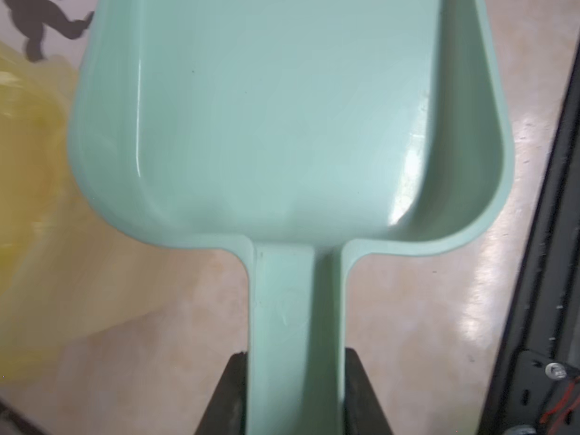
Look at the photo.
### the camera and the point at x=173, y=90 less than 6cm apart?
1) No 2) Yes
1) No

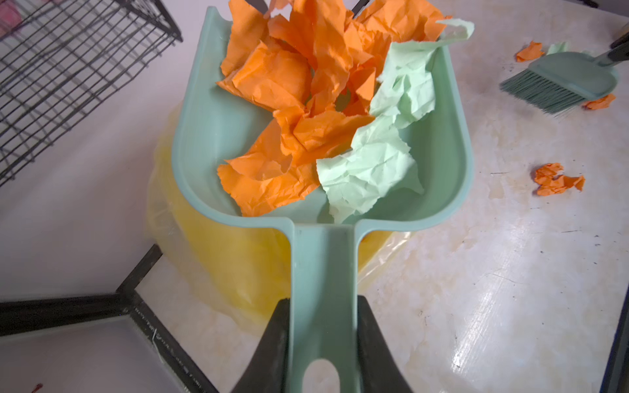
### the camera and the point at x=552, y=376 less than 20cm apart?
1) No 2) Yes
1) No

